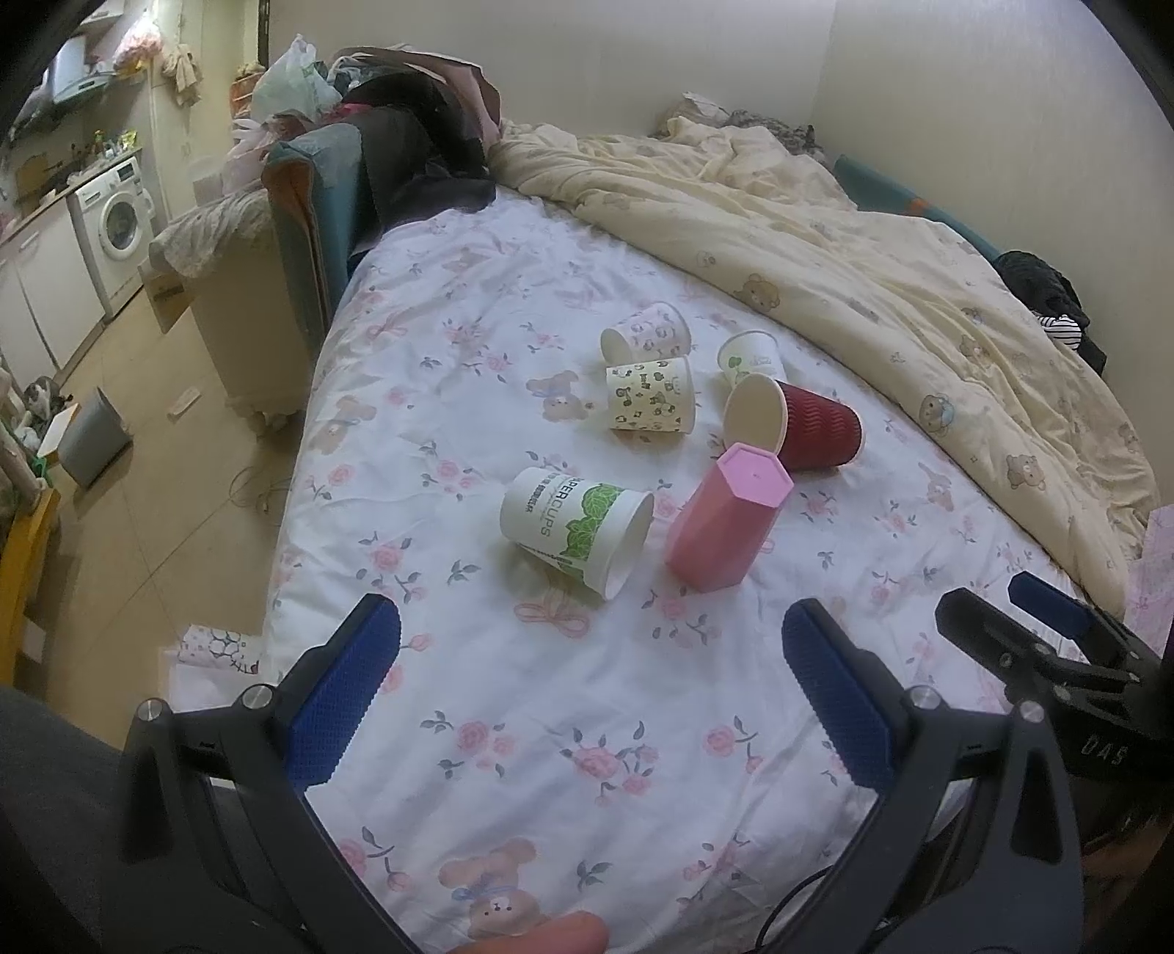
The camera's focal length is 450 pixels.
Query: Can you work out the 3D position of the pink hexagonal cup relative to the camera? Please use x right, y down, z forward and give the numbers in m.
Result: [0.080, 0.037, 0.269]
